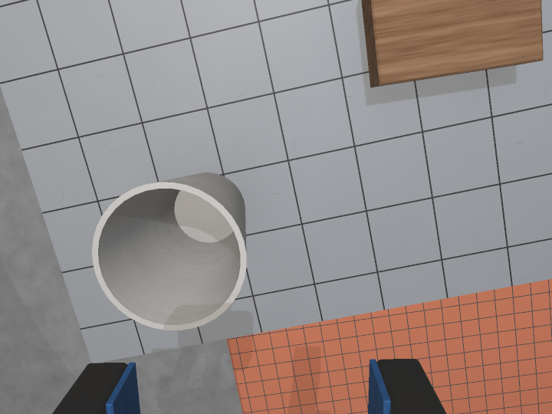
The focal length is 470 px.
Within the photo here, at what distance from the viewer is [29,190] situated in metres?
1.150

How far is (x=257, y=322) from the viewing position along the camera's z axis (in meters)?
0.351

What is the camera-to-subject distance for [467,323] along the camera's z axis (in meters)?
0.346

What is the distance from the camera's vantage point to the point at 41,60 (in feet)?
1.033

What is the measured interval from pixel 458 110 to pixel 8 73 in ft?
1.002

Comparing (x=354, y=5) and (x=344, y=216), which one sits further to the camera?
(x=344, y=216)

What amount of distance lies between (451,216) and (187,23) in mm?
222

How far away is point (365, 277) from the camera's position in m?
0.340

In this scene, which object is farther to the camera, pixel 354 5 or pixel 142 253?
pixel 354 5

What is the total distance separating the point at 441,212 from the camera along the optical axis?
12.93 inches

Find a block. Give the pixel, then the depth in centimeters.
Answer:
(448, 37), 27.0 centimeters

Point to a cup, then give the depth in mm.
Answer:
[173,251], 305 mm

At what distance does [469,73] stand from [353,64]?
7.7 cm

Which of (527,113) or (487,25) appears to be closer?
(487,25)

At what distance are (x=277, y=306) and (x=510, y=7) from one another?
0.243 metres

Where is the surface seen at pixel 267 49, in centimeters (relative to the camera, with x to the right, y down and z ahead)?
(-0.6, -10.4, 30.9)

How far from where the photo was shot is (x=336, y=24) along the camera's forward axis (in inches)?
11.97

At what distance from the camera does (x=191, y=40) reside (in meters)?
0.309

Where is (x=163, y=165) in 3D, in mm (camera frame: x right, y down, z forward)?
(-79, -29, 328)
